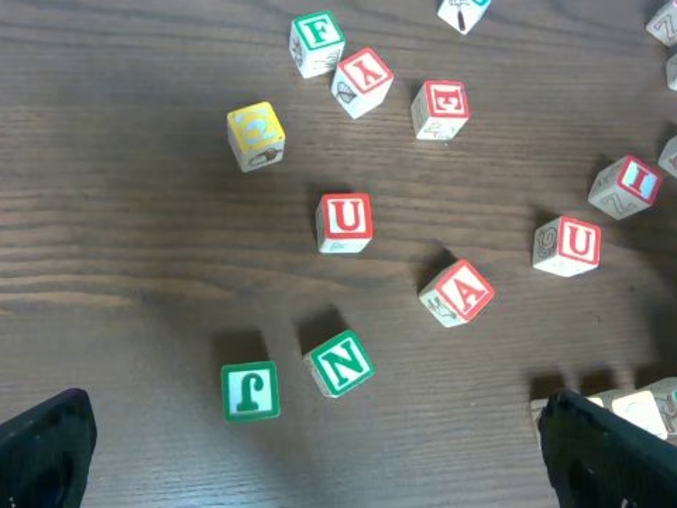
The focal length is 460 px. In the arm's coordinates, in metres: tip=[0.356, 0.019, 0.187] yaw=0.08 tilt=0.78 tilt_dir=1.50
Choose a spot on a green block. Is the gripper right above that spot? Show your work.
Green block: at (248, 378)
Spot straight below the gripper: (266, 408)
Error right in the picture: about -0.010 m
Error up in the picture: about 0.016 m
Picture right, in the arm's axes = (cos(yaw), sin(yaw)) = (cos(0.08), sin(0.08)) = (0.997, 0.080)
Picture up, in the arm's axes = (-sin(yaw), cos(yaw)) = (-0.080, 0.997)
Move = error right * picture right + error up * picture up = -0.010 * (0.997, 0.080) + 0.016 * (-0.080, 0.997) = (-0.011, 0.015) m
New position = tip + move = (0.356, 0.019) + (-0.011, 0.015) = (0.345, 0.034) m
Distance to move = sqrt((-0.011)^2 + 0.015^2) = 0.019 m
Lined up (within 0.02 m)? 0.019 < 0.02, so yes
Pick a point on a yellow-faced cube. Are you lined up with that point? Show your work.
Yellow-faced cube: at (255, 127)
Spot straight below the gripper: (266, 408)
Error right in the picture: about -0.013 m
Error up in the picture: about 0.172 m
Picture right, in the arm's axes = (cos(yaw), sin(yaw)) = (cos(0.08), sin(0.08)) = (0.997, 0.080)
Picture up, in the arm's axes = (-sin(yaw), cos(yaw)) = (-0.080, 0.997)
Move = error right * picture right + error up * picture up = -0.013 * (0.997, 0.080) + 0.172 * (-0.080, 0.997) = (-0.027, 0.170) m
New position = tip + move = (0.356, 0.019) + (-0.027, 0.170) = (0.329, 0.189) m
Distance to move = sqrt((-0.027)^2 + 0.170^2) = 0.172 m
Lined up (within 0.02 m)? 0.172 >= 0.02, so no
